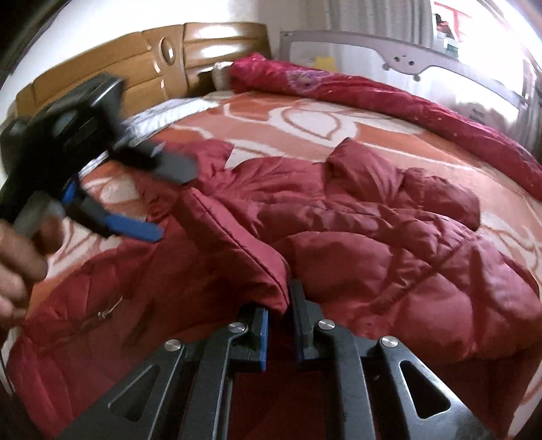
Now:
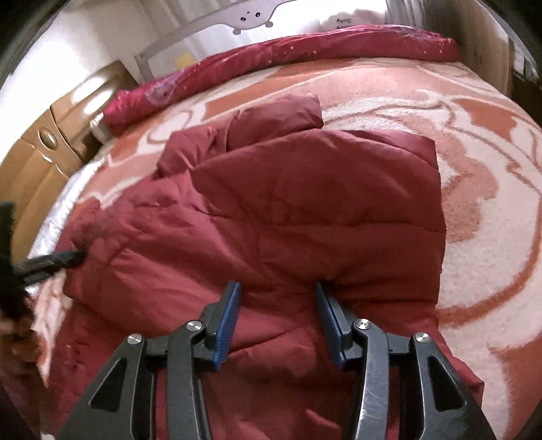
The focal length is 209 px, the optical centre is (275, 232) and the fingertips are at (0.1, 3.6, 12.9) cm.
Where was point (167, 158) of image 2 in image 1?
[355, 168]
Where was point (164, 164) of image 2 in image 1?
[351, 171]
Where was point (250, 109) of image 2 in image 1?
[445, 179]
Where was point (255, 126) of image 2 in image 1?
[450, 202]
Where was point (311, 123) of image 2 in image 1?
[476, 224]
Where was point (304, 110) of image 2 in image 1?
[476, 211]
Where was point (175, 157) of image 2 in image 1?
[365, 172]
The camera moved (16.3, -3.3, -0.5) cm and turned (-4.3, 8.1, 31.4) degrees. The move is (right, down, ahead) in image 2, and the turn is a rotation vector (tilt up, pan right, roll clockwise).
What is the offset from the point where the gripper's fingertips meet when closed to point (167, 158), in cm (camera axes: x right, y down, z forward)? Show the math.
In image 1: (355, 168)
Lens distortion: too large to triangulate
Depth by eye ≈ 26.4 cm
Right of the camera ≈ -15.8 cm
Down from the camera ≈ -10.8 cm
Offset = (right, down, depth) - fingertips = (-15.8, -10.8, 26.4) - (0.1, 3.6, 12.9) = (-15.9, -14.4, 13.5) cm
Between the fingers? no
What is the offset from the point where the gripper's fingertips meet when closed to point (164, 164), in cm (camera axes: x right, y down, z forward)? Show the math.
In image 1: (351, 171)
Lens distortion: too large to triangulate
Depth by eye ≈ 26.2 cm
Right of the camera ≈ -16.2 cm
Down from the camera ≈ -9.9 cm
Offset = (right, down, depth) - fingertips = (-16.2, -9.9, 26.2) - (0.1, 3.6, 12.9) = (-16.3, -13.5, 13.3) cm
Between the fingers? no
